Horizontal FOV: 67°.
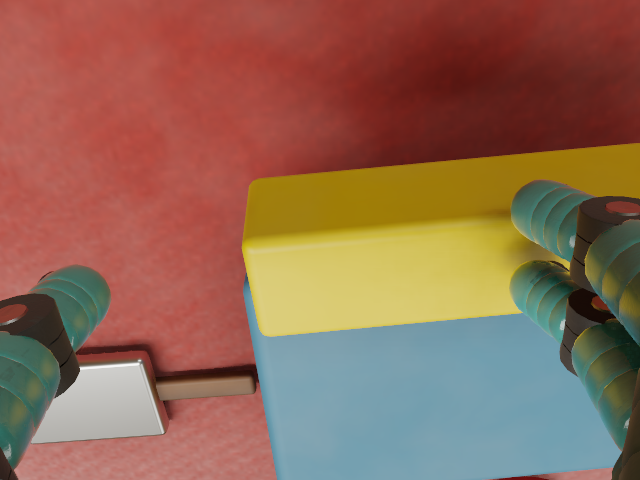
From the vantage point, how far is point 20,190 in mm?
247

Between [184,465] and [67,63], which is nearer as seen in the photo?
[67,63]

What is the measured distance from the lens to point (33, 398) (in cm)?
9.0

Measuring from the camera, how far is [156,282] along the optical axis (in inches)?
10.79

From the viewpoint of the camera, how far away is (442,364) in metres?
0.206

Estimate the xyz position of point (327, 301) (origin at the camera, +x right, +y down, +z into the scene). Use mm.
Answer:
(2, 19, 148)

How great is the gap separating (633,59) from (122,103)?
0.244 metres

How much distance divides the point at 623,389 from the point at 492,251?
58 millimetres

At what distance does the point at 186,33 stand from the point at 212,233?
0.100 m

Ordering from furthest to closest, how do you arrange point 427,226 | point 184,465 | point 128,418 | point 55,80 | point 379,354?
point 184,465 → point 128,418 → point 55,80 → point 379,354 → point 427,226

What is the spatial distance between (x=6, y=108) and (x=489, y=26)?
22.8 centimetres

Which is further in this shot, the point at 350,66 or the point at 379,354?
the point at 350,66

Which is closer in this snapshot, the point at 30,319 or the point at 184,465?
the point at 30,319

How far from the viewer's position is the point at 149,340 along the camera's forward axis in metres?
0.292

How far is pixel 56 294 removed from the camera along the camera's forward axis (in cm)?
11.2

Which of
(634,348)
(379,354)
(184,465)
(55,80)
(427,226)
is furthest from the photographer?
(184,465)

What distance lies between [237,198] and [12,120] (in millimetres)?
112

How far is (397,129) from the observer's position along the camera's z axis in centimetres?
24.1

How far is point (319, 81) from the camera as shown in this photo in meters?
0.230

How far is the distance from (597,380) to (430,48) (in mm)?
175

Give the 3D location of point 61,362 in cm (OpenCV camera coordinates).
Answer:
(-5.6, 2.7, 10.5)

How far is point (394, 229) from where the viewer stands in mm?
136

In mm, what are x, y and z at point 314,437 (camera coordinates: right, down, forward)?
(-3, 90, 222)
